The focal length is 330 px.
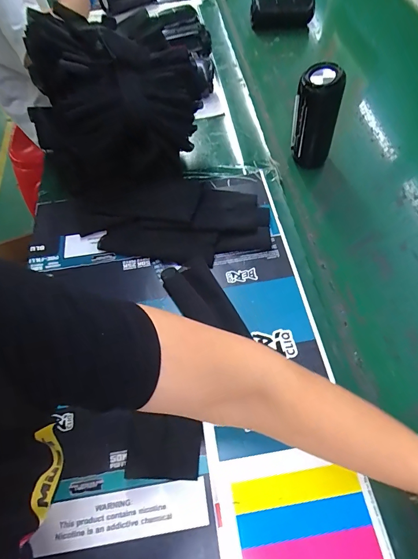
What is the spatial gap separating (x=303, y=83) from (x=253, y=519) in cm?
51.9

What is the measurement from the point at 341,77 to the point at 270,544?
548mm

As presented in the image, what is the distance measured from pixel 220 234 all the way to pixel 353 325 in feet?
0.707

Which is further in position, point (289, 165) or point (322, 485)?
point (289, 165)

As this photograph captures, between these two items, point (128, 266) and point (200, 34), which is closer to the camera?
point (128, 266)

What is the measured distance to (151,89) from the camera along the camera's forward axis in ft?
1.379

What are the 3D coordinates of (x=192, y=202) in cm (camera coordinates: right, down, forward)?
(-2.4, -11.4, 49.9)

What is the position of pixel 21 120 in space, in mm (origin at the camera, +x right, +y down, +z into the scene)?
(-431, -364, 778)

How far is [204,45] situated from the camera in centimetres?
64.5

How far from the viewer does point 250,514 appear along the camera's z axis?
321 mm

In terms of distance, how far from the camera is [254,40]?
729 mm

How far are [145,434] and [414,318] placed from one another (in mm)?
365

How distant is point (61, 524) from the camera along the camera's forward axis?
0.320 metres

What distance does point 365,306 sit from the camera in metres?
0.445

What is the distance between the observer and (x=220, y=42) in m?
0.665

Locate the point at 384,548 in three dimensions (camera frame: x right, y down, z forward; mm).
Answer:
(162, 247, 303)

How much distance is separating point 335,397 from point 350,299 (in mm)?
210

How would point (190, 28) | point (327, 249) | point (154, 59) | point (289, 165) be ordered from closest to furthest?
1. point (154, 59)
2. point (327, 249)
3. point (289, 165)
4. point (190, 28)

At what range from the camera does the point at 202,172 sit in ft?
1.808

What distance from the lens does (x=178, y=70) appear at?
42.9 cm

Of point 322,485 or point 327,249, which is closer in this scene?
point 322,485

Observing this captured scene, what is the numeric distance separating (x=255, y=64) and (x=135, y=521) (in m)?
0.798

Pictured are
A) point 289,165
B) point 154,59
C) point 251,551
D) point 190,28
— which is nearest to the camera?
point 251,551
